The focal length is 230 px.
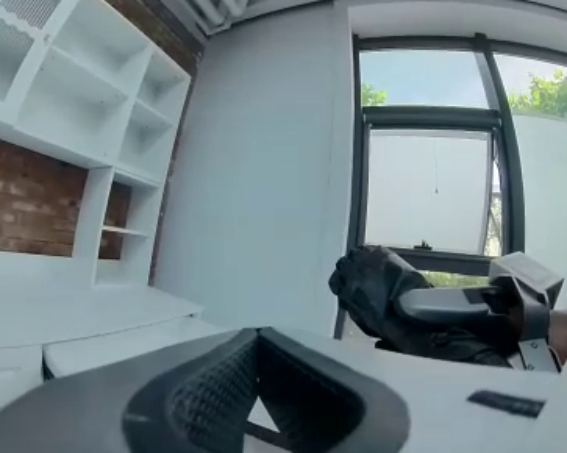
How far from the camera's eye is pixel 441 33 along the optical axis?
1258mm

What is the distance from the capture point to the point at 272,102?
1321 mm

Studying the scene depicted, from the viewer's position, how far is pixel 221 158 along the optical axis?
138.4 cm

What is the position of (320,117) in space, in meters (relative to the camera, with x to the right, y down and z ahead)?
(0.213, -0.586, 1.213)

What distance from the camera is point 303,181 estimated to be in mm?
1203

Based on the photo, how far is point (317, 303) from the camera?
1100 mm

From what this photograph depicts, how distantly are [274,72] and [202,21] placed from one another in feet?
2.405

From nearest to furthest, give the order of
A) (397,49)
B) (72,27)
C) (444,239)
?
(72,27) < (444,239) < (397,49)

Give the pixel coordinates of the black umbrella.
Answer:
(385, 285)

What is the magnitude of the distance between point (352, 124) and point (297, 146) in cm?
31.1

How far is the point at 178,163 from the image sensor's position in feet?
4.920

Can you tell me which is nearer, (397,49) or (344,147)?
(344,147)

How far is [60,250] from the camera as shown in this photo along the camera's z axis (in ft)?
2.760

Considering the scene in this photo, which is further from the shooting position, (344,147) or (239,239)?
(239,239)

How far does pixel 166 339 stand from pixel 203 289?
673 millimetres

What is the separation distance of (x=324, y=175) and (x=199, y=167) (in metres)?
0.803

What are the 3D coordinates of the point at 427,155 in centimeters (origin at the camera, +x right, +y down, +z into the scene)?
(86.4, -41.0, 129.1)

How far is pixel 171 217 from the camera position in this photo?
4.780 ft
